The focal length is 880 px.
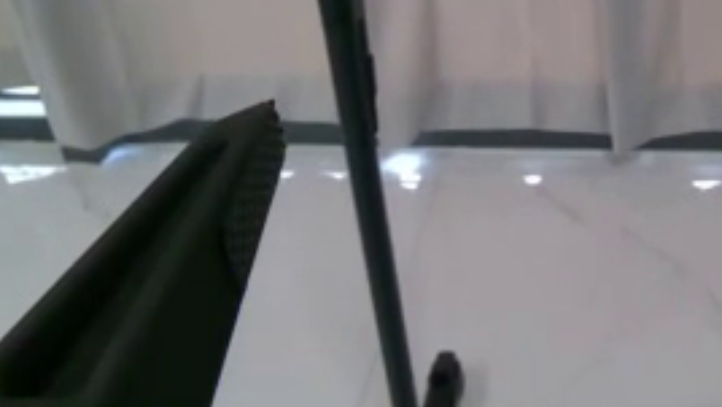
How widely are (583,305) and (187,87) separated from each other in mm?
843

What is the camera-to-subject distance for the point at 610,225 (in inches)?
50.82

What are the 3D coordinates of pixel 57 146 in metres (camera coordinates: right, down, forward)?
(-0.520, -0.103, 1.686)

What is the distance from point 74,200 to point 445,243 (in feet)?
2.064

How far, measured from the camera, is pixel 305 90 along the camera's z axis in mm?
1574

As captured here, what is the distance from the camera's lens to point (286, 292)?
50.27 inches

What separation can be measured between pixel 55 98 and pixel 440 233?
0.684m

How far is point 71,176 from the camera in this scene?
1612mm

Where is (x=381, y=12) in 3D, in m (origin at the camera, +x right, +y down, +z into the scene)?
(0.038, -0.309, 1.423)

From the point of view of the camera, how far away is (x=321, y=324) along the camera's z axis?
1211 millimetres

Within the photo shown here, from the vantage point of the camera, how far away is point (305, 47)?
1.518 m

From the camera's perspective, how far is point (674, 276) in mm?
1173

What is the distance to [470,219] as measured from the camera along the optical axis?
136.0 centimetres

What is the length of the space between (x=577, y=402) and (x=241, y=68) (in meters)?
0.878

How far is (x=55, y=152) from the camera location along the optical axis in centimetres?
168.0

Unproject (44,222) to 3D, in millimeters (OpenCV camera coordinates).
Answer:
(-481, 27, 1503)
